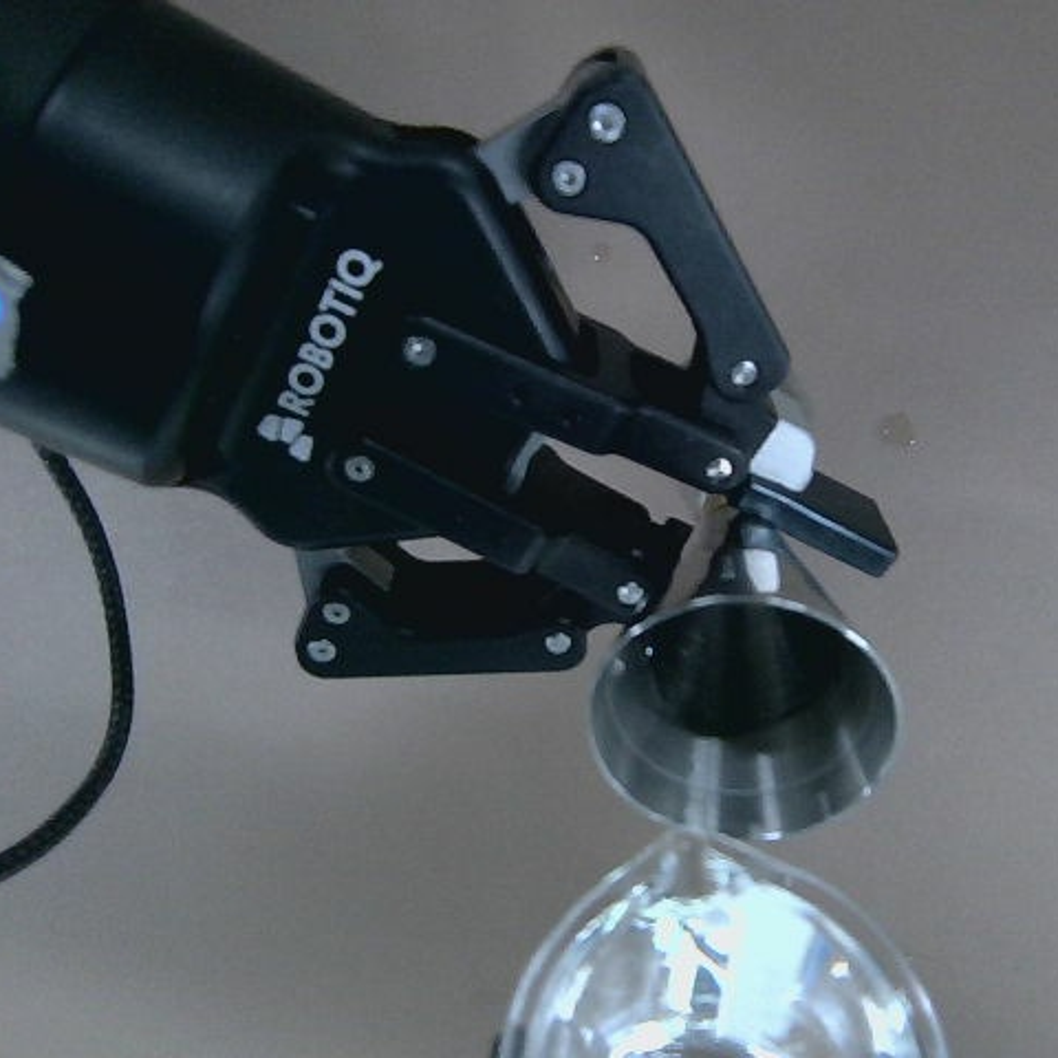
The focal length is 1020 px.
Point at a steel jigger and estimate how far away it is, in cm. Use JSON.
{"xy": [746, 706], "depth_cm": 17.8}
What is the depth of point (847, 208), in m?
0.362
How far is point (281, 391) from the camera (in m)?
0.175
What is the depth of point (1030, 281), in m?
0.357
